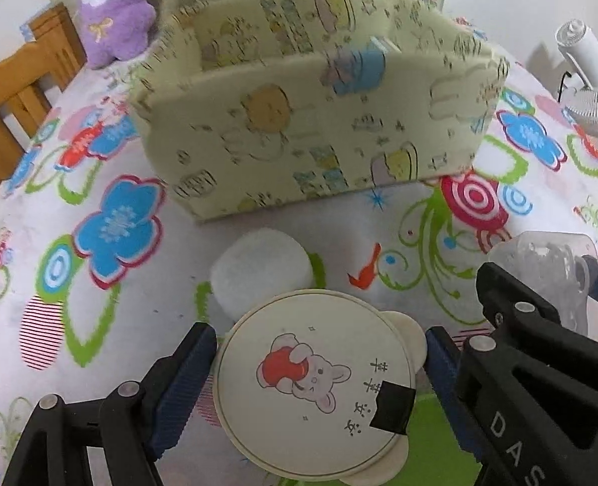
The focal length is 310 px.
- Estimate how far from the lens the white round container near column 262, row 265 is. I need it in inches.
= 6.1
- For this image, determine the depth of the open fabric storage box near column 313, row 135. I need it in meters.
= 0.141
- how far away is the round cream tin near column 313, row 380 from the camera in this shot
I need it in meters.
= 0.099
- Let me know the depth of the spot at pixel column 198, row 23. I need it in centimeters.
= 19.2
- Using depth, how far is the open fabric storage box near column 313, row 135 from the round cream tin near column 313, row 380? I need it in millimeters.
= 107
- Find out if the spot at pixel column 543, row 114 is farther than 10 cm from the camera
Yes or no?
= yes
